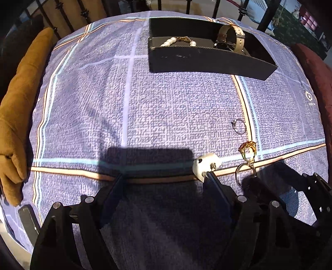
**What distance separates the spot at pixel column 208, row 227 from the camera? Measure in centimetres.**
10.4 centimetres

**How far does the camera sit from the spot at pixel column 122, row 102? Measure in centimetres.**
13.6 centimetres

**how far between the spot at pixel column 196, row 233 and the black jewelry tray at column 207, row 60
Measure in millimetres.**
197 millimetres

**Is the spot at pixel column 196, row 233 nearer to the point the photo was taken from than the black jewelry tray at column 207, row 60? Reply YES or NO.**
YES

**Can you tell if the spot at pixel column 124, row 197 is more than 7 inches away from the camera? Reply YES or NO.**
NO

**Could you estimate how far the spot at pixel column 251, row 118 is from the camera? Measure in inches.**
5.4 inches

